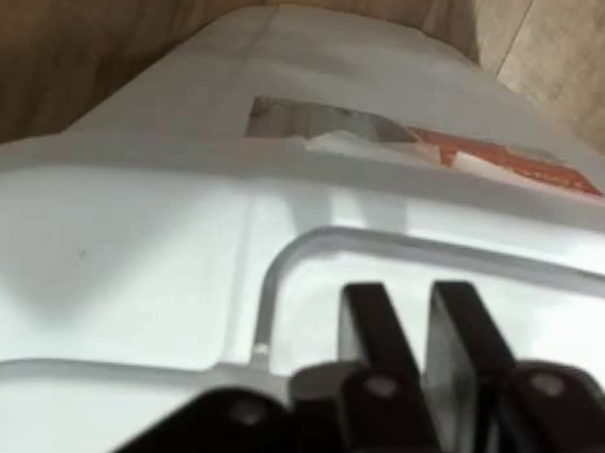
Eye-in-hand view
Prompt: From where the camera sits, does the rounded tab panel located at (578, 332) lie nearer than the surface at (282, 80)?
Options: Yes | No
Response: Yes

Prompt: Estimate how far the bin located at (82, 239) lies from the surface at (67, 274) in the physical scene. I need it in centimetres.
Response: 0.9cm.

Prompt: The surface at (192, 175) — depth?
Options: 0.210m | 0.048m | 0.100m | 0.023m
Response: 0.210m

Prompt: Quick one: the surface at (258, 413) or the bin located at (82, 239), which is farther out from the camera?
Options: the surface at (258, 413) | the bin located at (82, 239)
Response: the bin located at (82, 239)

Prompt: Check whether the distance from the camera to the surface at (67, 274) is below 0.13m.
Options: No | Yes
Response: No

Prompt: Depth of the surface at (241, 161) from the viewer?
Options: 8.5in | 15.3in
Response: 8.5in

